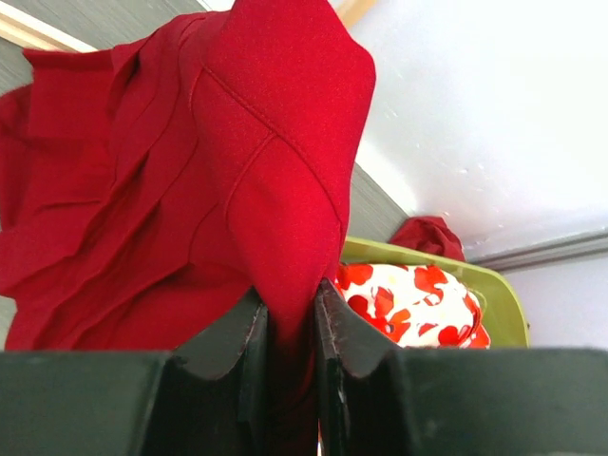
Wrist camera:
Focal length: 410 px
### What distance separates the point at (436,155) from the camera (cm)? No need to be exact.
65

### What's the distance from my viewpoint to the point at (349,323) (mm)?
95

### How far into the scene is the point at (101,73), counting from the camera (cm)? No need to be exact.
38

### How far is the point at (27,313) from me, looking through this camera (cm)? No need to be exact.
35

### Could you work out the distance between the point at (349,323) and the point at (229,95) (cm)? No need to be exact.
8

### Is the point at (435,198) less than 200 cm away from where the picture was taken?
Yes

